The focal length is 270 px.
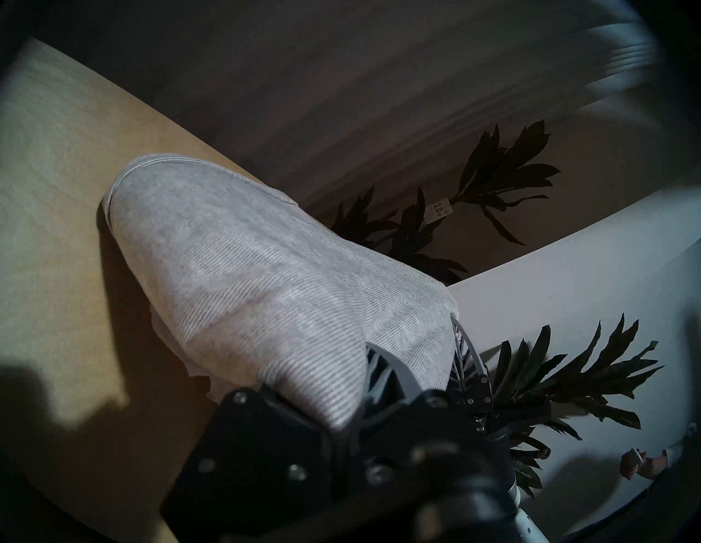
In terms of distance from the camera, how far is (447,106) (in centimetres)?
95.6

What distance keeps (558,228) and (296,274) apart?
1351mm

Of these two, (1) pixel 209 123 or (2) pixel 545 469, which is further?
(2) pixel 545 469

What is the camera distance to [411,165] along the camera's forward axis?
48.35 inches

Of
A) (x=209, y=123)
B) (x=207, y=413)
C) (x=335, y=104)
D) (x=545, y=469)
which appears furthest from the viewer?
(x=545, y=469)

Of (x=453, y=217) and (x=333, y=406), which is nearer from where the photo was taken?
(x=333, y=406)

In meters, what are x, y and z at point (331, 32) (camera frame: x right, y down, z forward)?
(-0.036, -0.626, 0.618)

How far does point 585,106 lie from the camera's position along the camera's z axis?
3.619 ft

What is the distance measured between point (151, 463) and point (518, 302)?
0.851 metres

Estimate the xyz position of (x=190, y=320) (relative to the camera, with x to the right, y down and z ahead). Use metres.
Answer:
(-0.061, 0.020, 0.101)

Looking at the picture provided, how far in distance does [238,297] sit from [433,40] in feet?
3.193

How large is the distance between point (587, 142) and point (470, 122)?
26.32 inches

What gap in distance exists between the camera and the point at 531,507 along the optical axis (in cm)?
93.2

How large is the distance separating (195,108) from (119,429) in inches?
34.26

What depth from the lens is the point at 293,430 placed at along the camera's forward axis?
6.6 centimetres

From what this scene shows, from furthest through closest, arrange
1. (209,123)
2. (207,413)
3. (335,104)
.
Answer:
1. (335,104)
2. (209,123)
3. (207,413)

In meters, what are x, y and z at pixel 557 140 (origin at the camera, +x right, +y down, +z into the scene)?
(1.026, -0.626, 1.107)

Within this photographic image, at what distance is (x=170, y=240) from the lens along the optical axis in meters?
0.113

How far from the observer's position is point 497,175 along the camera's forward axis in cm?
104.4

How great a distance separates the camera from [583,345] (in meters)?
0.908

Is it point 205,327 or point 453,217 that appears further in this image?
point 453,217

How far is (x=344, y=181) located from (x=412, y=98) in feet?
1.446

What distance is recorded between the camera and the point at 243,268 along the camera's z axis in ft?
0.358
